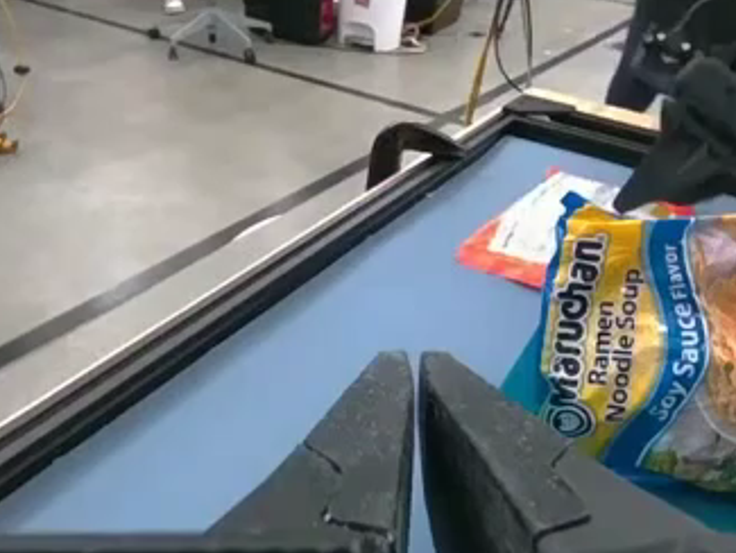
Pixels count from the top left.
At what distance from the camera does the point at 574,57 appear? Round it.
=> 4.0 metres
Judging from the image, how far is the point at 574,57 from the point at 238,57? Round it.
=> 1.8 metres
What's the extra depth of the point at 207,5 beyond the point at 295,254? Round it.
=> 3.7 metres
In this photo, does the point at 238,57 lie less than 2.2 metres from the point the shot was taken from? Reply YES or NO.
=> NO
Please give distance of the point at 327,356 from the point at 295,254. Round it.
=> 0.1 metres
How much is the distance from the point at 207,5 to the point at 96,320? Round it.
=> 2.9 metres
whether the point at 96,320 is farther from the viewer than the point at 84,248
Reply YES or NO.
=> NO
